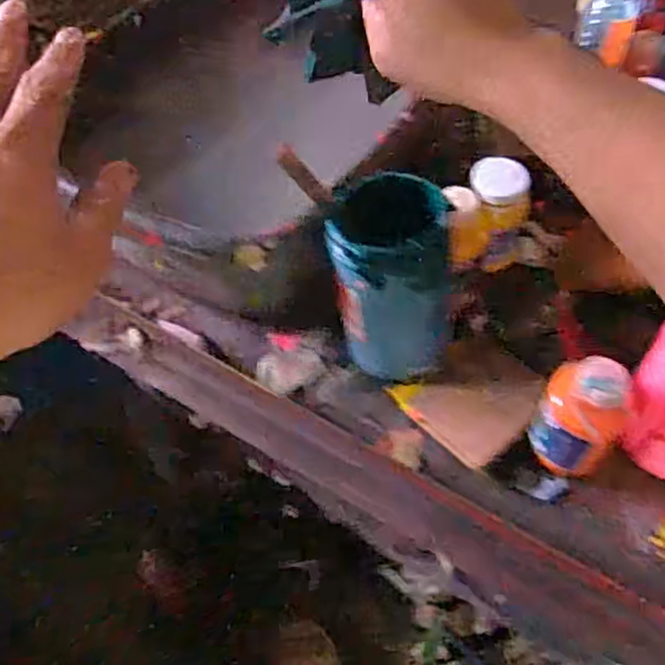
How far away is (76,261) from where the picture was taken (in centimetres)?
33.8

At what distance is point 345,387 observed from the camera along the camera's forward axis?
639 millimetres

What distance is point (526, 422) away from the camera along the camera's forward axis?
58.5 cm

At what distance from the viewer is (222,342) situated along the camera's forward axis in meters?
0.69

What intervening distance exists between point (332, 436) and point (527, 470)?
172mm

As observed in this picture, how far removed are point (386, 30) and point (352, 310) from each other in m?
0.23

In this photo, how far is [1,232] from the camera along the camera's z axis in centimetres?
30.6

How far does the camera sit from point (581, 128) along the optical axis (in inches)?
13.93

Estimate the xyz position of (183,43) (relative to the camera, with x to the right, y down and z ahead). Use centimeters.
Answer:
(-16.4, -33.4, 78.4)

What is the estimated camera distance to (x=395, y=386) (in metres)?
0.62

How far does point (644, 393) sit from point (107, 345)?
480 millimetres

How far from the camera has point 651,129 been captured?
1.064 ft

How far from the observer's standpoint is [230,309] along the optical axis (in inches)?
26.86

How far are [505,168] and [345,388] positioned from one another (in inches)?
9.62

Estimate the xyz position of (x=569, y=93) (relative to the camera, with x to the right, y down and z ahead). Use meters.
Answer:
(0.127, -0.128, 0.351)

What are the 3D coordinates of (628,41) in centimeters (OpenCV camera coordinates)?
(32.4, -32.0, 71.1)
